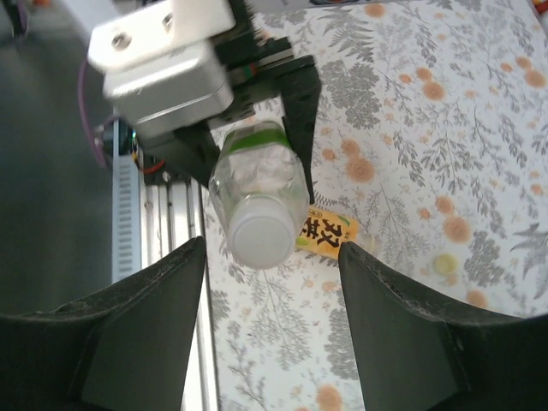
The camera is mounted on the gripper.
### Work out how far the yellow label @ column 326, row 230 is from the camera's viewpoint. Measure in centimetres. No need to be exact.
Estimated at 44 cm.

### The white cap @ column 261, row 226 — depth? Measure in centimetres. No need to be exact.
16 cm from the camera.

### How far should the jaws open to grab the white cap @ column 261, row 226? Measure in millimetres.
I'd say 32 mm.

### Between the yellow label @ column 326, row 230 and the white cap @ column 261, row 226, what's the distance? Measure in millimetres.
About 295 mm, straight-line.

